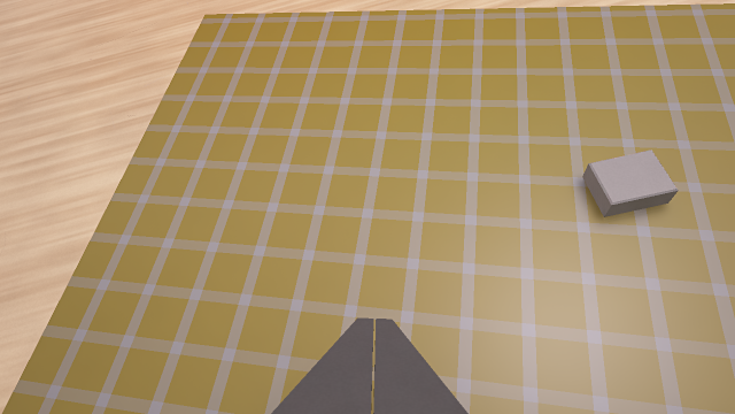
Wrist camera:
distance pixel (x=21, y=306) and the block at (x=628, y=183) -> about 10.6 inches
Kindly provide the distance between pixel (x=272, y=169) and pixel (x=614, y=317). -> about 6.4 inches
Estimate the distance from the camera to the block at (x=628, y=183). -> about 7.3 inches
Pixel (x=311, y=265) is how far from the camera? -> about 7.8 inches
